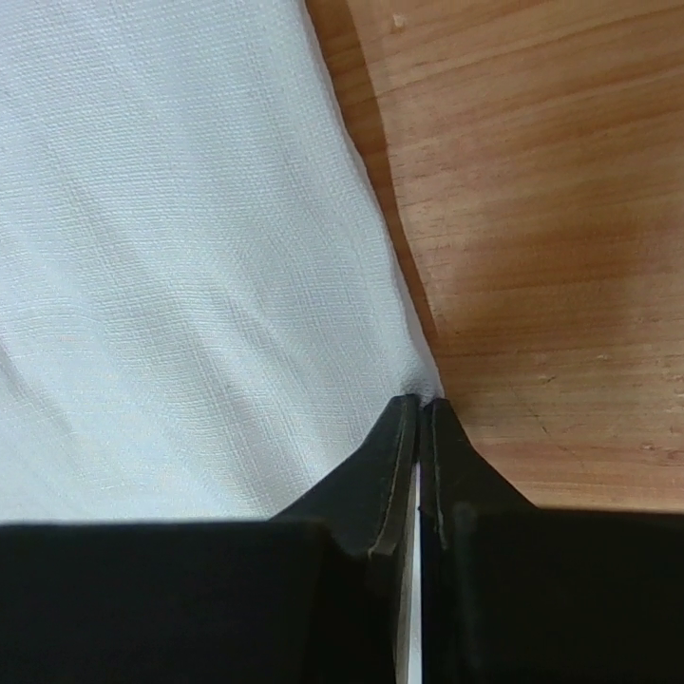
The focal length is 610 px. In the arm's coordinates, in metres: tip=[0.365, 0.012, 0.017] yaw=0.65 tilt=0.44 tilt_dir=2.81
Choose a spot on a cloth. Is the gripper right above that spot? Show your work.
Cloth: pixel (123, 343)
Where the gripper would land: (417, 404)
Offset right in the image ≈ -0.082 m
Offset up in the image ≈ 0.007 m
Image right, in the arm's axes = (cos(yaw), sin(yaw)) = (cos(0.65), sin(0.65)) = (0.796, 0.605)
Image up, in the arm's axes = (-sin(yaw), cos(yaw)) = (-0.605, 0.796)
Move = offset right × image right + offset up × image up = -0.082 × (0.796, 0.605) + 0.007 × (-0.605, 0.796) = (-0.070, -0.044) m
Target = tip + move = (0.365, 0.012) + (-0.070, -0.044) = (0.295, -0.032) m
Distance to move = √((-0.070)² + (-0.044)²) = 0.083 m
Lined up (within 0.02 m)? 0.083 ≥ 0.02, so no
